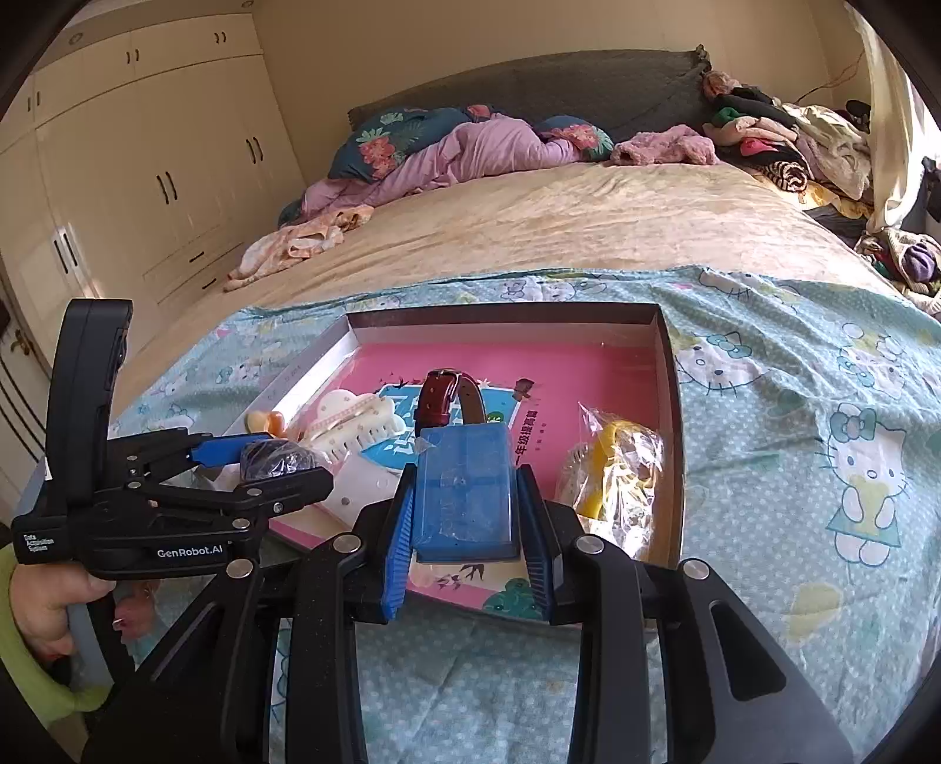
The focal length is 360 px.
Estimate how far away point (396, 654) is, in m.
0.137
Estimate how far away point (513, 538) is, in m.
0.092
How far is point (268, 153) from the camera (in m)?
1.995
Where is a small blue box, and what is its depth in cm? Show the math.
Position in the image: (465, 486)
Edges: (415, 496), (514, 490)
Span in pixels = √((514 − 415)² + (496 − 490)²) = 99 px
Actual span ≈ 2.9 cm
Depth = focal length × actual span / span in pixels = 360 × 2.9 / 99 = 10.5 cm
